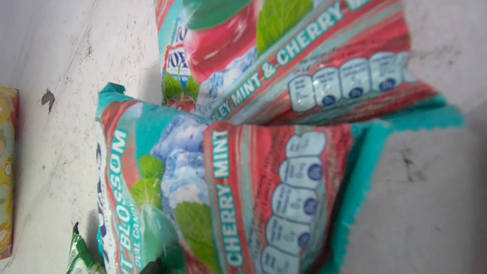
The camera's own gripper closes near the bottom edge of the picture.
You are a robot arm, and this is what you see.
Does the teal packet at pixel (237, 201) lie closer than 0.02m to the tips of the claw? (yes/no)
No

